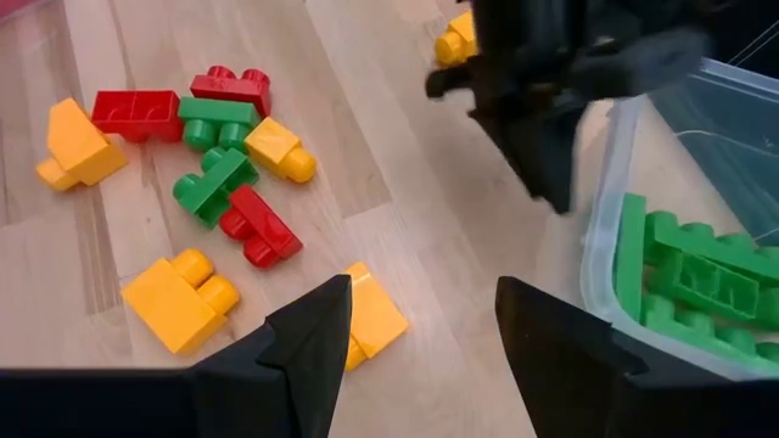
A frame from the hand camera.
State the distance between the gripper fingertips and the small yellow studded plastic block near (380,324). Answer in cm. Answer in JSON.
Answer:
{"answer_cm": 19.6}
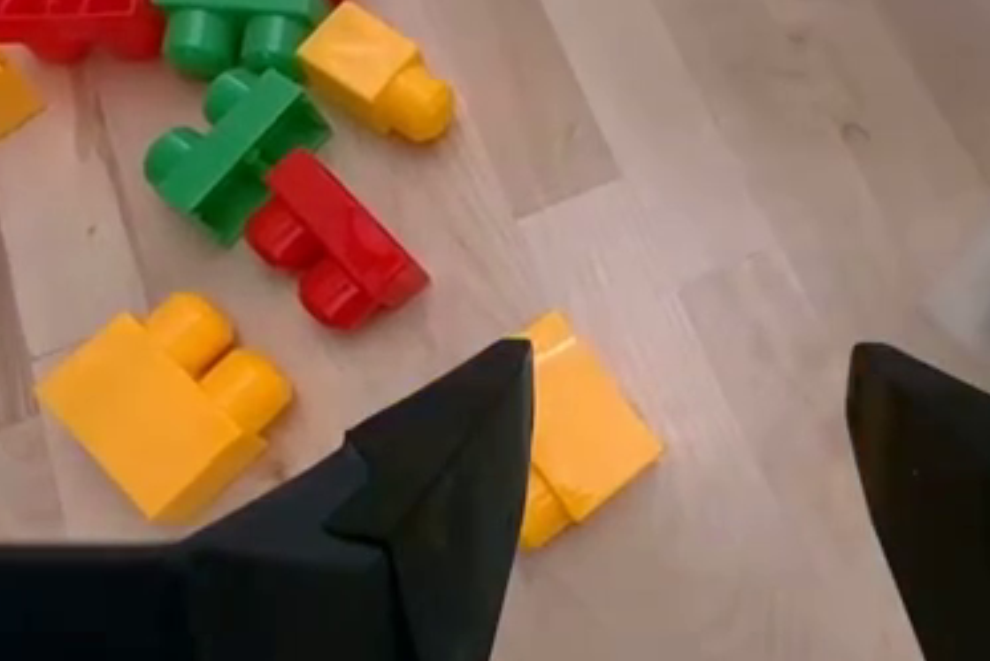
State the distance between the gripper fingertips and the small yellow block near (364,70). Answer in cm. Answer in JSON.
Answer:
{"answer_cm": 25.9}
